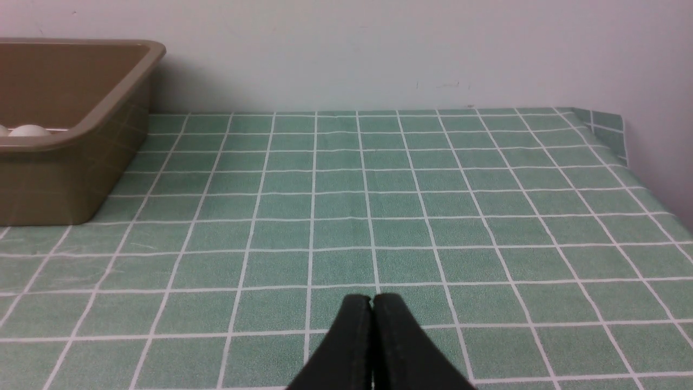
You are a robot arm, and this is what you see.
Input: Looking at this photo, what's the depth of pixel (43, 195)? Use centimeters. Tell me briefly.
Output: 36.9 cm, roughly.
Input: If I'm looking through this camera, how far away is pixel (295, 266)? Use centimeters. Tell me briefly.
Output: 36.3 cm from the camera.
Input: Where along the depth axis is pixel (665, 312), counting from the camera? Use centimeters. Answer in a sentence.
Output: That's 33.4 cm.
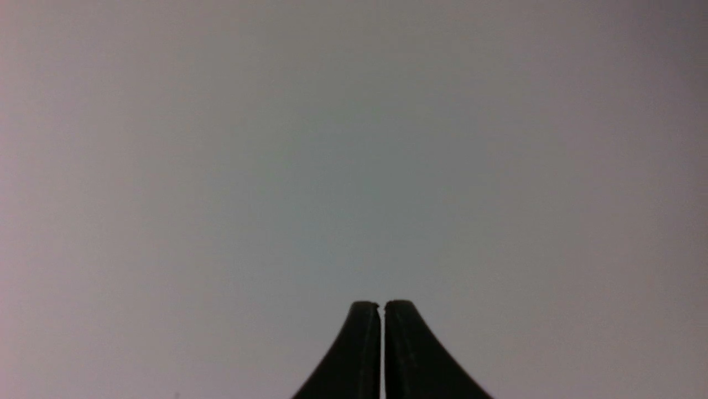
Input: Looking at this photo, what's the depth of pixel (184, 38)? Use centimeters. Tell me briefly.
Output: 35.8 cm, roughly.
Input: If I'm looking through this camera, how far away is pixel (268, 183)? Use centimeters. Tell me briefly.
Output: 36.6 cm from the camera.
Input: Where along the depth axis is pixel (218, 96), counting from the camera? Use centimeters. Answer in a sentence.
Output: That's 36.1 cm.
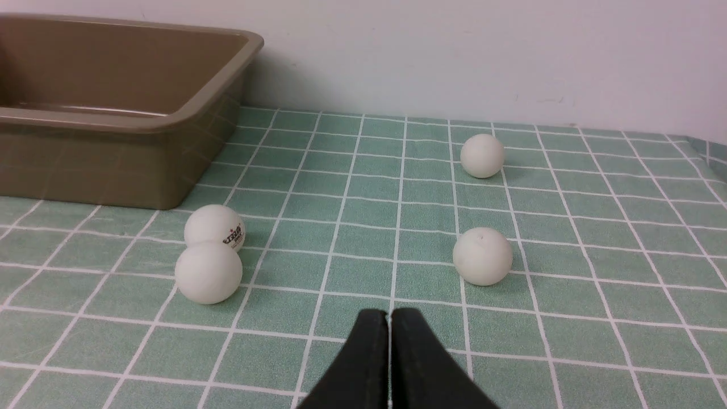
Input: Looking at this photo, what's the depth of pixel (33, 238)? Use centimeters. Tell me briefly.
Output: 38.0 cm, roughly.
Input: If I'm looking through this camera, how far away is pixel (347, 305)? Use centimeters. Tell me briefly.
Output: 34.1 cm from the camera.
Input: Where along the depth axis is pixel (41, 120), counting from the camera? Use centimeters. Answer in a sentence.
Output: That's 34.3 cm.
